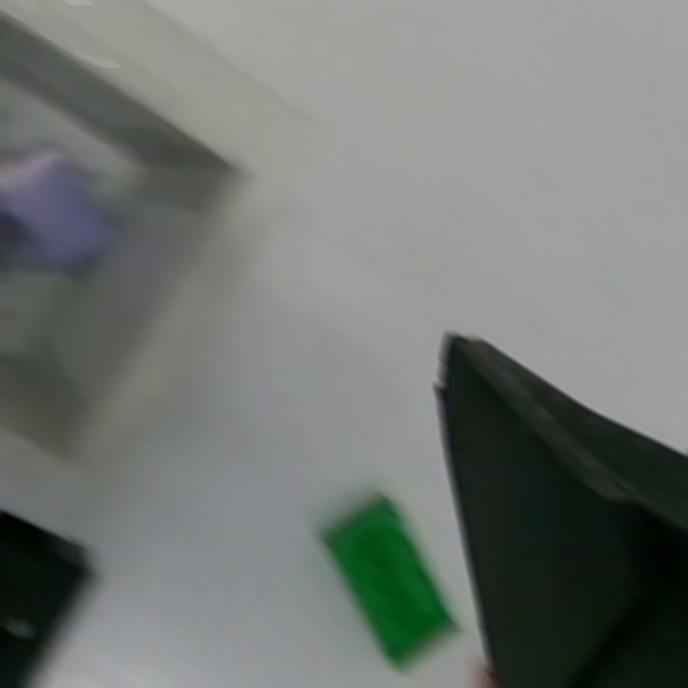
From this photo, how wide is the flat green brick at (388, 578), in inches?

~1.3 inches.

